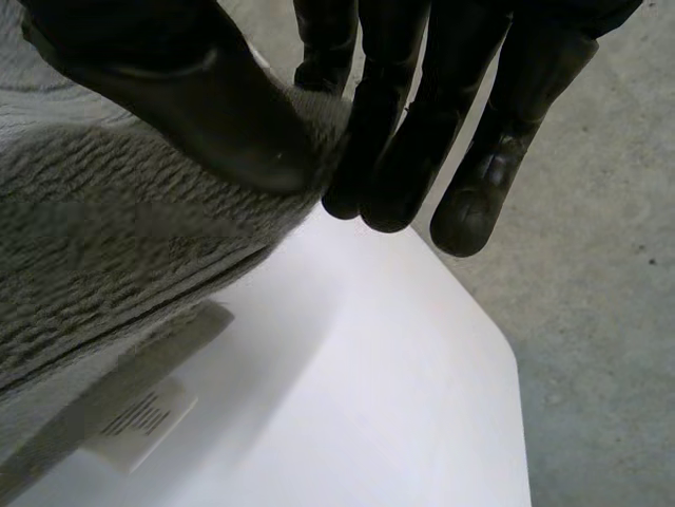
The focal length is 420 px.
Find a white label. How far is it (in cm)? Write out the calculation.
Pixel: (134, 433)
Edges: (106, 460), (180, 386)
Size in the image = sqrt((180 - 106)^2 + (460 - 386)^2) = 105 px
Real size: about 4.2 cm
Distance from the camera = focal length * real size / size in the image = 420 * 4.2 / 105 = 16.8 cm
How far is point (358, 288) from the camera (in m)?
0.375
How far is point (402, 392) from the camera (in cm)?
33.2
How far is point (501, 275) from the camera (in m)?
0.594
